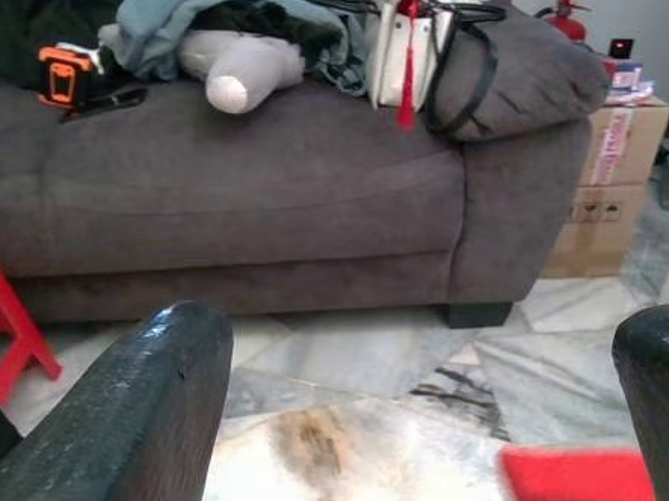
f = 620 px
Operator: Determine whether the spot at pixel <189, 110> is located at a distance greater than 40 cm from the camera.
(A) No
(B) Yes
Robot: B
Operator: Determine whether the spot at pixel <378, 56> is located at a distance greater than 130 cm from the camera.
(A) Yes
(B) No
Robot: B
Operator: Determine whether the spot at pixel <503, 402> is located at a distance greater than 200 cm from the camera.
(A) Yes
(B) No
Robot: B
